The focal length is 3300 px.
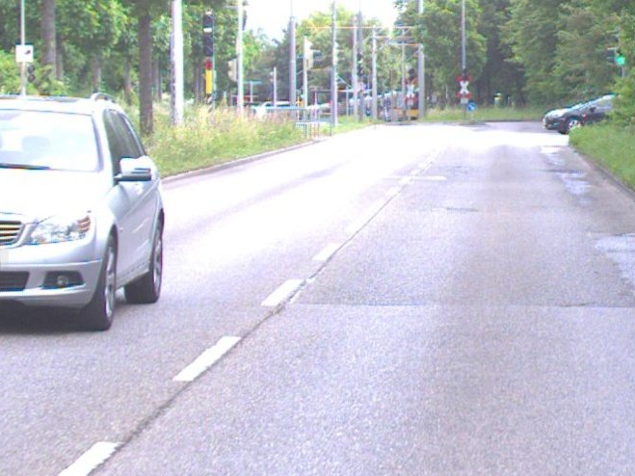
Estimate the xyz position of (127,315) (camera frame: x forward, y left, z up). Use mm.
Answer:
(21098, 1203, -490)

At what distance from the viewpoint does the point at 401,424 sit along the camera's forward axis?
1512cm

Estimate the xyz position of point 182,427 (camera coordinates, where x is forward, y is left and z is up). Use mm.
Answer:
(14941, 605, -843)

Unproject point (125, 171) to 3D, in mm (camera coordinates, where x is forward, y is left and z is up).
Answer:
(21717, 1252, 431)

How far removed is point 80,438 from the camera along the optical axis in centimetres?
1456

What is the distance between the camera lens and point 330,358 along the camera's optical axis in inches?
741

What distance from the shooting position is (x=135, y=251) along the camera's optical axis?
20.9 meters

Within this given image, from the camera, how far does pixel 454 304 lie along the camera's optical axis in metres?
23.5

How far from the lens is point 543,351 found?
765 inches

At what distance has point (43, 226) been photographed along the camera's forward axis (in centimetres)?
2070

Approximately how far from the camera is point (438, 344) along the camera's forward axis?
1967 cm

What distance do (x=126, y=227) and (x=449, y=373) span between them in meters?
3.63

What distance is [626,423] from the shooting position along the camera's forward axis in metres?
15.2
